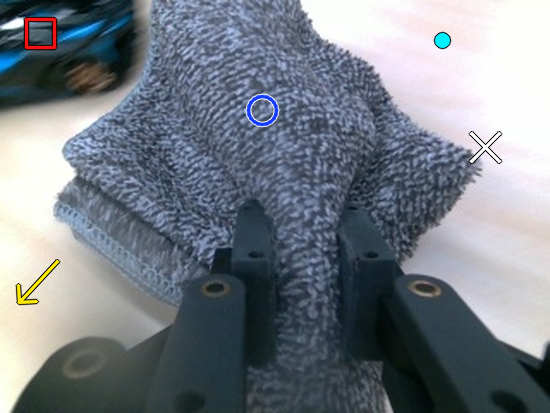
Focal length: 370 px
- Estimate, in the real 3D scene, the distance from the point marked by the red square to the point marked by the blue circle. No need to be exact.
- 13 cm.
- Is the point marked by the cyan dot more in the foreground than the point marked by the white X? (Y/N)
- N.
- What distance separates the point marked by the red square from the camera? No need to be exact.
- 16 cm.
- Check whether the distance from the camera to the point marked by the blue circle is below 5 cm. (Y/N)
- N.
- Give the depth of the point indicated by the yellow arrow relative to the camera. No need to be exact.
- 14 cm.
